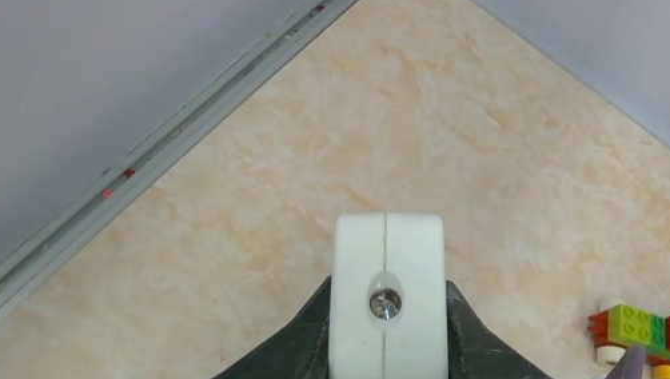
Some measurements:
If I drew a straight line from point <108, 138> to point <587, 119>, how long would it be (inches)? A rough figure will do.
20 inches
In terms of distance to the camera, which is greater: point <280, 108> or point <495, 340>?
point <280, 108>
How far are point <227, 179> and point <260, 84> from each other (inches)? A rough figure will do.
4 inches
For this image, determine the depth of point <655, 88>. Give it in inches. A rough figure will do.
26 inches
Tell me the distance between point <495, 340> and point <280, 108>. Give it in inches. A rough figure will do.
20 inches
Which is at a greater distance from the camera, point <587, 119> or point <227, 179>?
point <587, 119>
From the camera, how far is point <108, 138> (inches)? A rough figure will do.
20 inches
